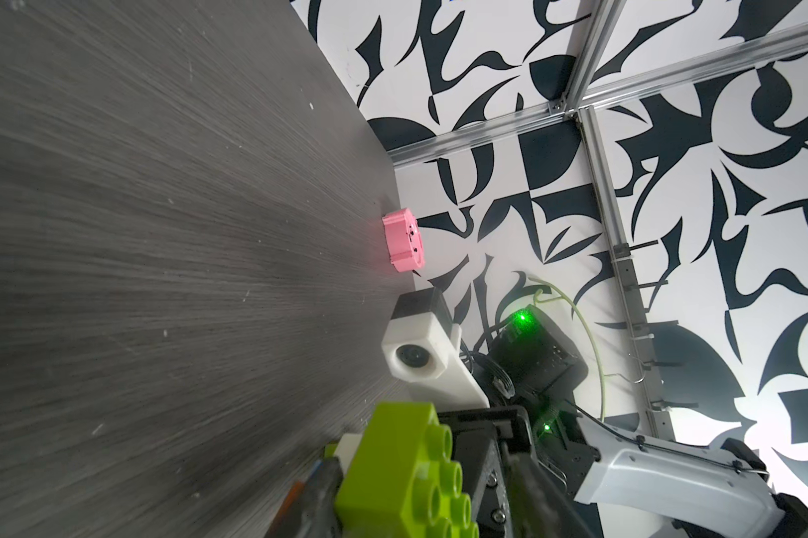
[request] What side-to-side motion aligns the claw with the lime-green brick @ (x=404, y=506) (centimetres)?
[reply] left by 0.4
